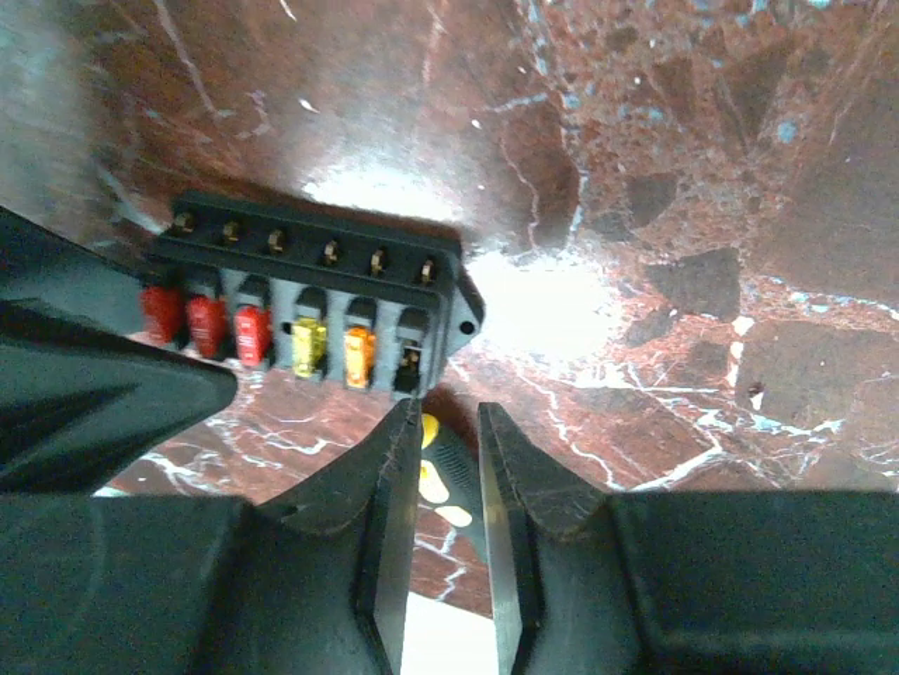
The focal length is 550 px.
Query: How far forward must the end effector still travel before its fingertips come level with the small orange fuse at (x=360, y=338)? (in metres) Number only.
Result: 0.021
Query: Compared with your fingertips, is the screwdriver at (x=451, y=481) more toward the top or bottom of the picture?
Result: Bottom
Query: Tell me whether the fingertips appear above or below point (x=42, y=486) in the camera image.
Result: Above
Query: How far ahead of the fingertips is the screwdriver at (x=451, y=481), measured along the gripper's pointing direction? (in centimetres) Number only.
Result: 0.8
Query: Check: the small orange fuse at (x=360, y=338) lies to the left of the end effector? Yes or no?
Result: Yes
